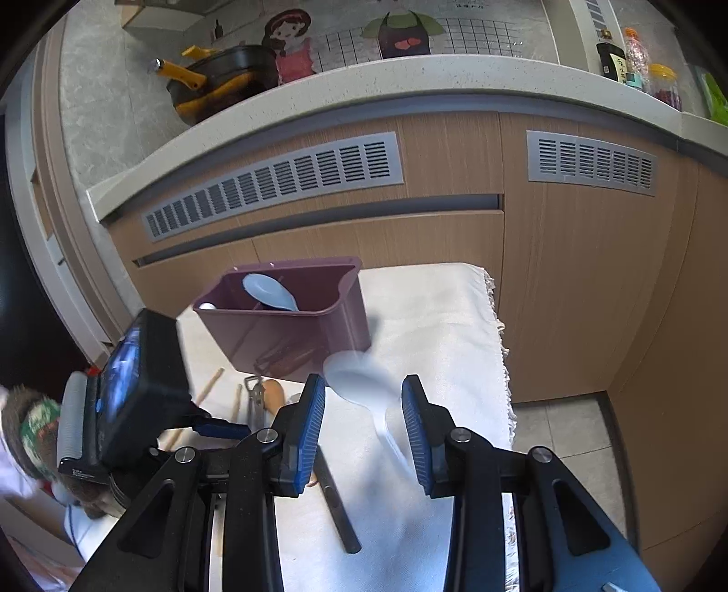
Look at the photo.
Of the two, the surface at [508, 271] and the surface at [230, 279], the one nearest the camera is the surface at [230, 279].
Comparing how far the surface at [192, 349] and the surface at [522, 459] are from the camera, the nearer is the surface at [522, 459].
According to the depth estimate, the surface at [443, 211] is 401 mm from the camera.
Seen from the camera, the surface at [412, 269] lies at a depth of 437 mm.
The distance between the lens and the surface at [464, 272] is 398 mm.
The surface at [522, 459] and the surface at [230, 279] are 352 mm apart.
